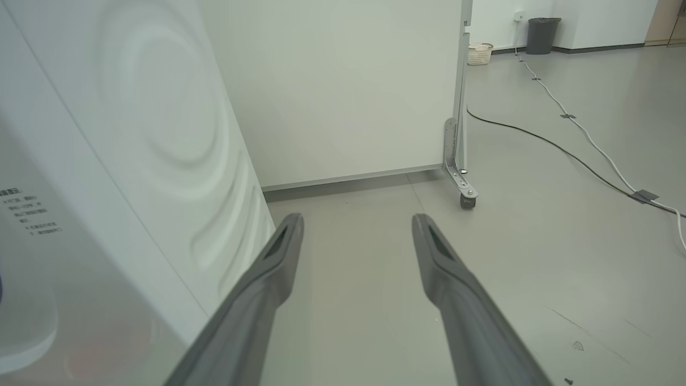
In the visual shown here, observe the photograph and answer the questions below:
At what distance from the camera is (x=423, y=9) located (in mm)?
730

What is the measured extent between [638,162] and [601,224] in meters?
0.48

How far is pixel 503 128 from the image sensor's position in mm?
1385

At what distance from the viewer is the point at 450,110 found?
2.857 ft

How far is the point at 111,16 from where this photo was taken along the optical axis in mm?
296

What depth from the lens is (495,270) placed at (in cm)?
66.3

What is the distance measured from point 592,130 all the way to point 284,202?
55.21 inches

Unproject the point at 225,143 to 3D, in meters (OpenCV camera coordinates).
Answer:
(-0.233, -0.098, 0.558)

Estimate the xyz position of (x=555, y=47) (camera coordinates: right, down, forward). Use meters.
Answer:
(2.094, -1.442, 2.772)

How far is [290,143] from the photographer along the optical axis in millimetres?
880

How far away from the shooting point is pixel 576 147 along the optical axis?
44.49 inches

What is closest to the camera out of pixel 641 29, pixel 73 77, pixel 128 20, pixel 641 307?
pixel 73 77

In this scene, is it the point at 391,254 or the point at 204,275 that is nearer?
the point at 204,275

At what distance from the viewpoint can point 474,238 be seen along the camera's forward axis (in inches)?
30.14

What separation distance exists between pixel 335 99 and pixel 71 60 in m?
0.64

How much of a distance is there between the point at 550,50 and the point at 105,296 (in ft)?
12.17

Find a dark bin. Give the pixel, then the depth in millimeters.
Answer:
(542, 34), 2709 millimeters

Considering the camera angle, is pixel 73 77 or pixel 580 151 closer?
pixel 73 77
